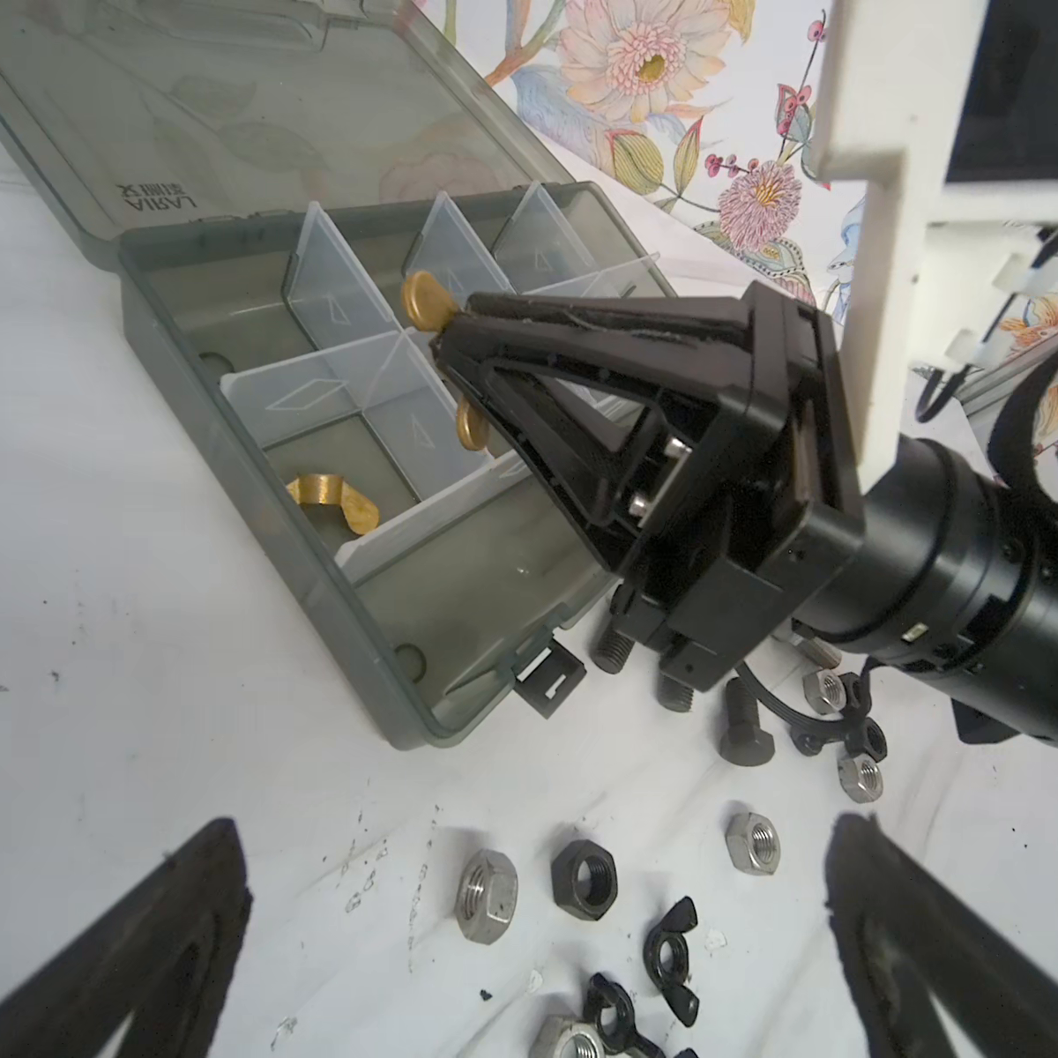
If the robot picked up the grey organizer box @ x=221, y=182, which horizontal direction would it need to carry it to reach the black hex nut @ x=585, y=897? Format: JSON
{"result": "right"}
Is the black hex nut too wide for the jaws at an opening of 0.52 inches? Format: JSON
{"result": true}
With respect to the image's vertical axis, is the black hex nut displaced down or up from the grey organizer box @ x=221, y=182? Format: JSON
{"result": "down"}
